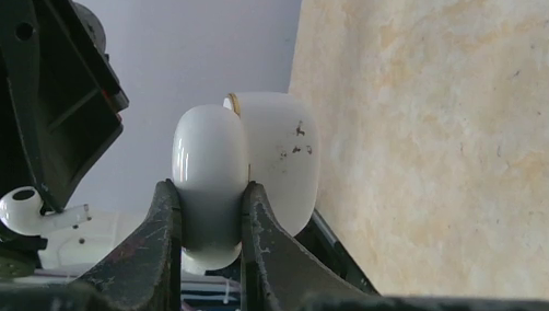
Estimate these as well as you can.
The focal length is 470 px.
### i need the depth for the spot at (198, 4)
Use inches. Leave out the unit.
31.4

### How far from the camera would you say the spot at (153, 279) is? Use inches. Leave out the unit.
3.0

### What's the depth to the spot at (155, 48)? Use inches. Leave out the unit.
31.7

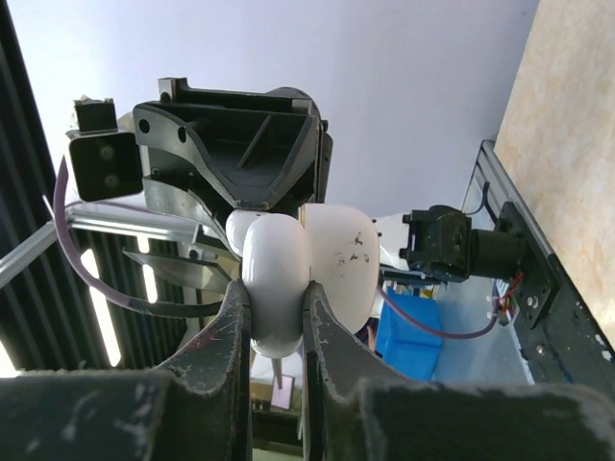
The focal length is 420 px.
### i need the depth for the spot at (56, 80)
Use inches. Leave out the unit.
32.5

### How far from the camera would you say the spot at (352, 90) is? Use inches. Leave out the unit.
30.0

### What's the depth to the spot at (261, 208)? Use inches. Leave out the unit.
6.0

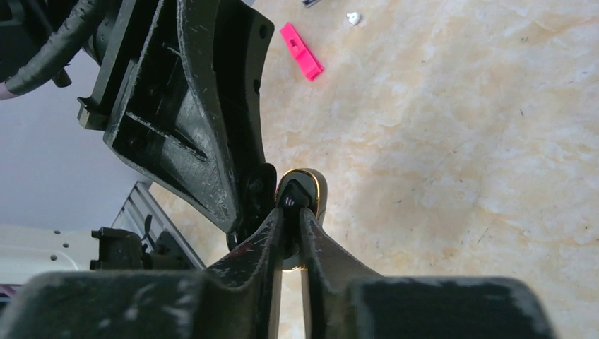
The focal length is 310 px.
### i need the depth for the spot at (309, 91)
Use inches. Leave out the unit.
18.7

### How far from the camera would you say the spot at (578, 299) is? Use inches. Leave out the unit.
9.0

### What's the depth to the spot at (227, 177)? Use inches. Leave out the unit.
5.6

